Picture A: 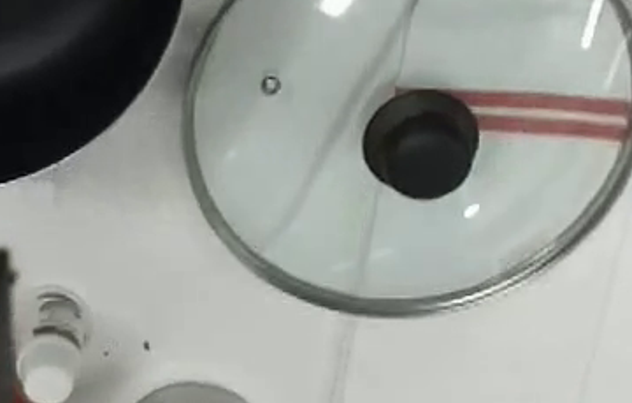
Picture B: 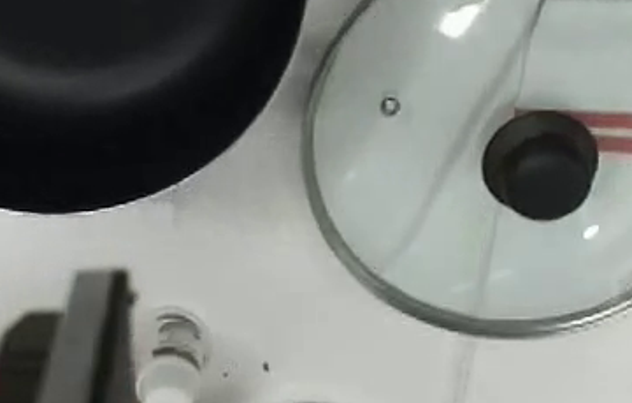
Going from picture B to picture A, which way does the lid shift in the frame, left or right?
left

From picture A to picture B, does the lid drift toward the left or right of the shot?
right

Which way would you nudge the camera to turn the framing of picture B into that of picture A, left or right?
right

